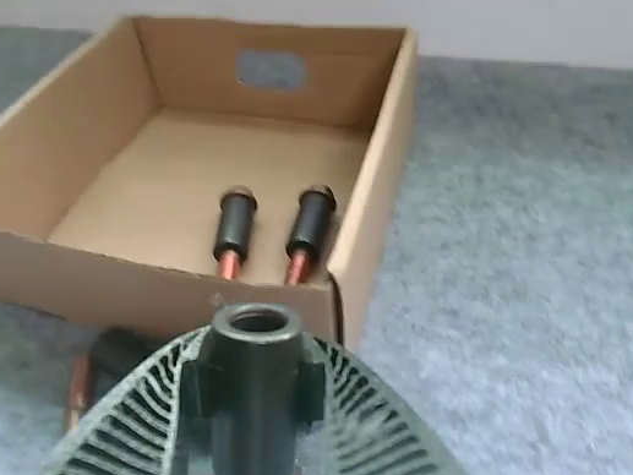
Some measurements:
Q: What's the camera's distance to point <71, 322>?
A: ~267 mm
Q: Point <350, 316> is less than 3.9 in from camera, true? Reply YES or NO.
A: NO
